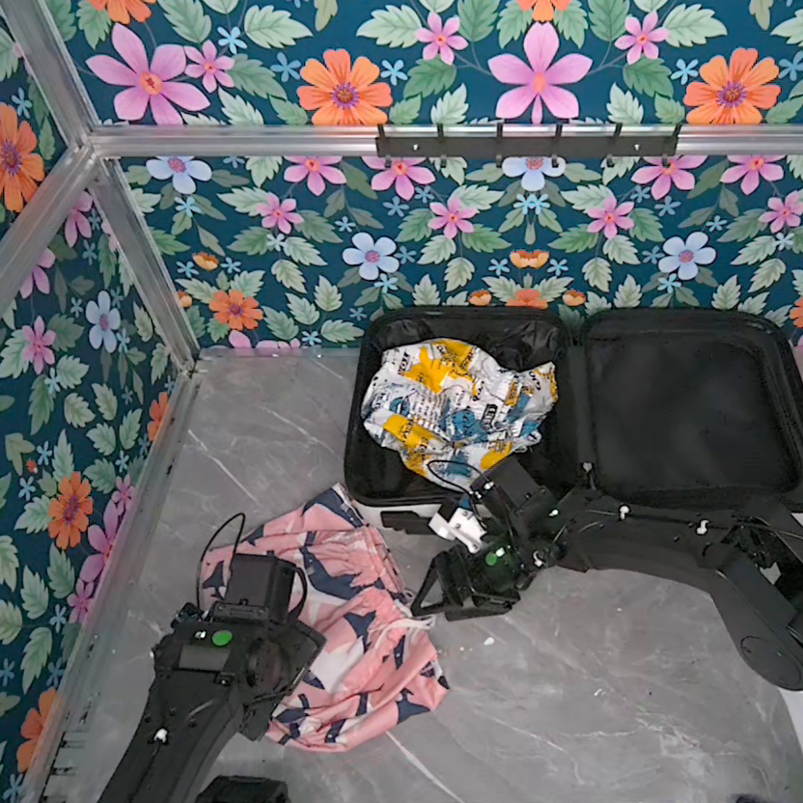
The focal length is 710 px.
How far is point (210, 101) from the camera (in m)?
0.92
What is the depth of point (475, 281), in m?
1.15
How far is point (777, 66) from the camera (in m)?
0.89
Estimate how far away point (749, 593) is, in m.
0.54
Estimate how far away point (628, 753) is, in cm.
82.3
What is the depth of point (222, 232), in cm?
107.4
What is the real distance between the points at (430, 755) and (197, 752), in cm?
37.6
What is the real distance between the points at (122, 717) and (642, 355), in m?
0.86
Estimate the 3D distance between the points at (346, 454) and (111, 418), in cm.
38.0
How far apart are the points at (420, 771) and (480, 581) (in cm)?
22.6
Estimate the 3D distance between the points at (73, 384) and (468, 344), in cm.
56.0
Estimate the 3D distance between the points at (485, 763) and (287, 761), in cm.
23.0
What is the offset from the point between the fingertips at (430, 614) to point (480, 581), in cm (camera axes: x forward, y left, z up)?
-6.2, -6.3, 5.6
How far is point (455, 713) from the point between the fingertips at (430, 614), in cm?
12.0
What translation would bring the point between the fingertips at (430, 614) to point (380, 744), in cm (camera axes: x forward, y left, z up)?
-7.7, 5.1, -12.8
